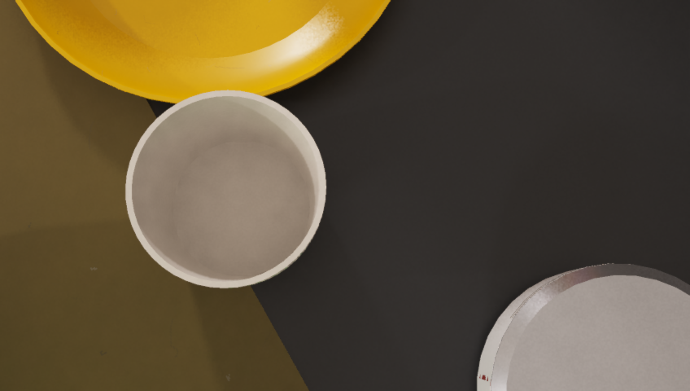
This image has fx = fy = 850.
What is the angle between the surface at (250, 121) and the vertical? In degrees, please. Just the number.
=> 6
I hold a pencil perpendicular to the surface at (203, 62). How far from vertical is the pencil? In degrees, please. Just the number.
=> 19
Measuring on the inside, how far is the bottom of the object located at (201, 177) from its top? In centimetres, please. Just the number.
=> 4.4
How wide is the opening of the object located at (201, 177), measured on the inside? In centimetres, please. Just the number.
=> 5.8
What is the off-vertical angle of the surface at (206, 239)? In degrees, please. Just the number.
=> 90
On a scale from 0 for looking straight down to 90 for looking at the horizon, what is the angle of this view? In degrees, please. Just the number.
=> 9
